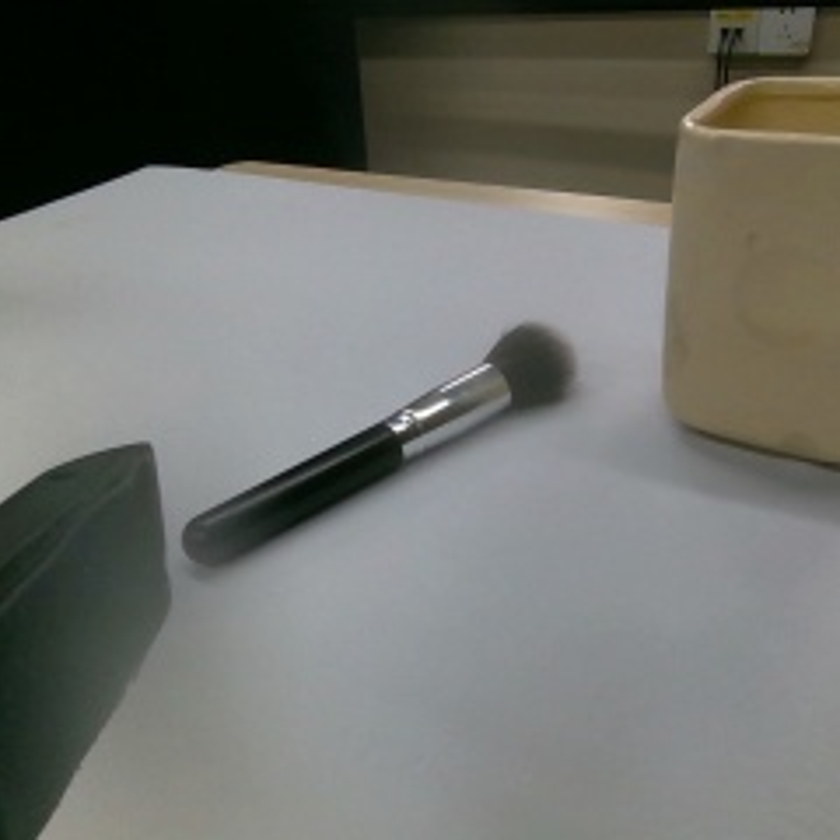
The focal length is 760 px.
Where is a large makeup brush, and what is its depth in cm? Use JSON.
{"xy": [519, 376], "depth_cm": 29.6}
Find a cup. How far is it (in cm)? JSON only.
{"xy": [831, 166], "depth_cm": 20.3}
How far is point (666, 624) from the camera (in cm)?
20.7
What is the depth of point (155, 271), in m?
0.47
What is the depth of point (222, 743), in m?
0.19
